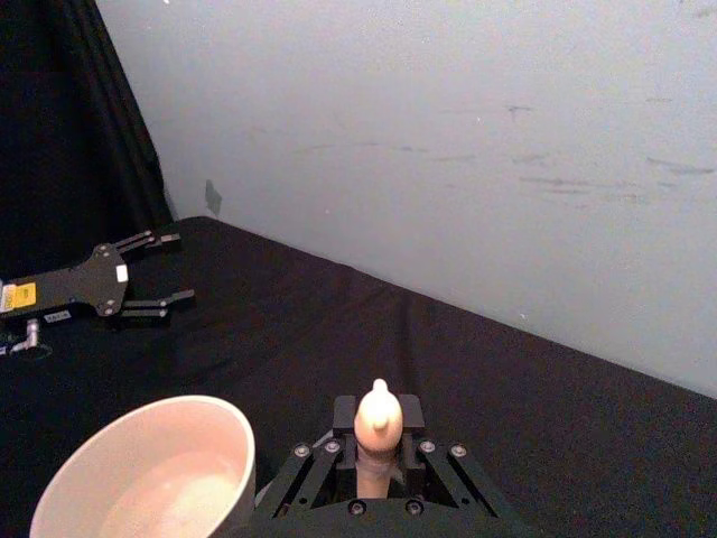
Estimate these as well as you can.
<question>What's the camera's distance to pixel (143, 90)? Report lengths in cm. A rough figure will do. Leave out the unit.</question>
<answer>84</answer>
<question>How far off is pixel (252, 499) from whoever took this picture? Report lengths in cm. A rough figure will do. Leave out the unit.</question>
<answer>27</answer>
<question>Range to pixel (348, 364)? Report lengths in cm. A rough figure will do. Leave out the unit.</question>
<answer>44</answer>
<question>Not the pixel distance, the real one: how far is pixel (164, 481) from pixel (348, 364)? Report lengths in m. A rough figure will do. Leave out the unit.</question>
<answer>0.19</answer>
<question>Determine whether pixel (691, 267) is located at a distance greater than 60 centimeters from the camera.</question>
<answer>no</answer>
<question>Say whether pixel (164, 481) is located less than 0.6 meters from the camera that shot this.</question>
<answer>yes</answer>
